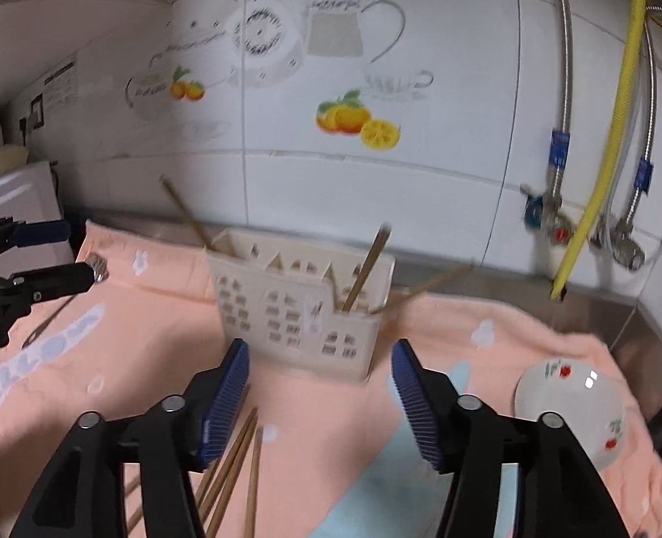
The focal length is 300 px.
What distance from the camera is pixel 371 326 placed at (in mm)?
290

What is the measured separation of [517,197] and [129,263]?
621mm

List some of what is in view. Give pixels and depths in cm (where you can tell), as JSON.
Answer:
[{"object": "yellow hose", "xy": [615, 130]}, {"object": "metal spoon", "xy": [97, 269]}, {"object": "white appliance", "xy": [8, 194]}, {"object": "white slotted caddy", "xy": [299, 308], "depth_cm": 29.3}]

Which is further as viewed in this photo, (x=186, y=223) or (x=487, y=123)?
(x=186, y=223)

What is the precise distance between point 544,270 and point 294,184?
14.20 inches

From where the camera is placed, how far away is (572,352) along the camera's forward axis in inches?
12.48

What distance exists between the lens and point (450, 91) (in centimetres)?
27.5

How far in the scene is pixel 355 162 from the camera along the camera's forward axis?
0.347 meters

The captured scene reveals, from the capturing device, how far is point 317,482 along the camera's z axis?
234 millimetres

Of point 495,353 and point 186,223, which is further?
point 186,223

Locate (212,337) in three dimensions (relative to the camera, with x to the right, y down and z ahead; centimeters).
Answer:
(-16.1, 9.4, 38.6)

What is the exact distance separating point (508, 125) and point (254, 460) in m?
0.443

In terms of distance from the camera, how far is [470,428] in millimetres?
68

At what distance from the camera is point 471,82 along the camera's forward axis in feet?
0.862

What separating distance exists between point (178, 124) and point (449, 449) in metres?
0.473

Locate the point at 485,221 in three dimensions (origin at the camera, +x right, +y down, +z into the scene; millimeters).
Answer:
(191, -59, 339)

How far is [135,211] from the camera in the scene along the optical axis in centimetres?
47.2

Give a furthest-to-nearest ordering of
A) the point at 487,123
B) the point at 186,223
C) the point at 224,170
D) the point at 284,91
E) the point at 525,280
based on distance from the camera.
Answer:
the point at 186,223 → the point at 224,170 → the point at 525,280 → the point at 284,91 → the point at 487,123
